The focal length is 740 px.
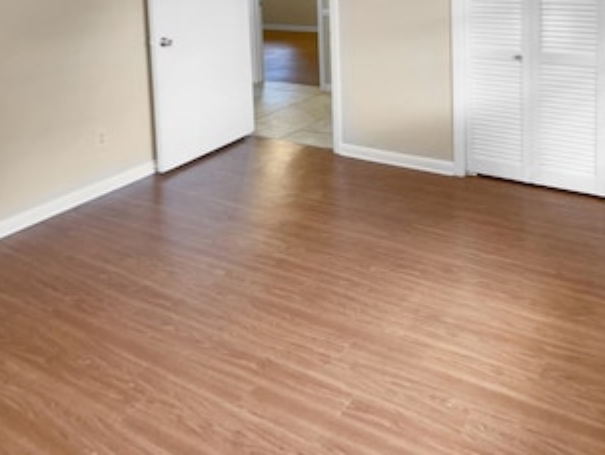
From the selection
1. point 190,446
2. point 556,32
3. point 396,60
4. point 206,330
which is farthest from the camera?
point 396,60

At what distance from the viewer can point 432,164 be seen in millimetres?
4911

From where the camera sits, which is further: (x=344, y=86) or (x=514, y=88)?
(x=344, y=86)

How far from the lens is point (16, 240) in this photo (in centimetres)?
416

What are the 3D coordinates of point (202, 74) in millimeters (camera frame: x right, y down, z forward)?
(-708, -1100, 5263)

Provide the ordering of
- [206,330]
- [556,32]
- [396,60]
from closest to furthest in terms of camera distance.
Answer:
[206,330] < [556,32] < [396,60]

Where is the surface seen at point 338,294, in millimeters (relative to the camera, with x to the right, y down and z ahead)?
(166, 286, 3317)

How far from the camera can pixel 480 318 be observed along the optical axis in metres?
3.03

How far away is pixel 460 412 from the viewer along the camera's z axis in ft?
8.09

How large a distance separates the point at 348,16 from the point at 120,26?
1.51 meters

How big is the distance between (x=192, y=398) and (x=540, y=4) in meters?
2.94

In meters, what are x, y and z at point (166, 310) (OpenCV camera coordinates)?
(-0.57, 0.34, 3.28)

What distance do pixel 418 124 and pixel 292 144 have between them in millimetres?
1211

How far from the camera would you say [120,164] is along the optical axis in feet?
16.2

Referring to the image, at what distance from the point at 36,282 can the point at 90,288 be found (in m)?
0.29

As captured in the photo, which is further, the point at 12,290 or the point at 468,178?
the point at 468,178

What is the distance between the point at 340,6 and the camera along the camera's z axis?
4976 mm

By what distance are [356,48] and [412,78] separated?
49 cm

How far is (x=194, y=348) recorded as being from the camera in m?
2.97

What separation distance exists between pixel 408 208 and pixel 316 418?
2016 mm

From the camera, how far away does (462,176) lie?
15.7 ft

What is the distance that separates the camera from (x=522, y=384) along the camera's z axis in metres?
2.58

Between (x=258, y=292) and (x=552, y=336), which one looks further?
(x=258, y=292)
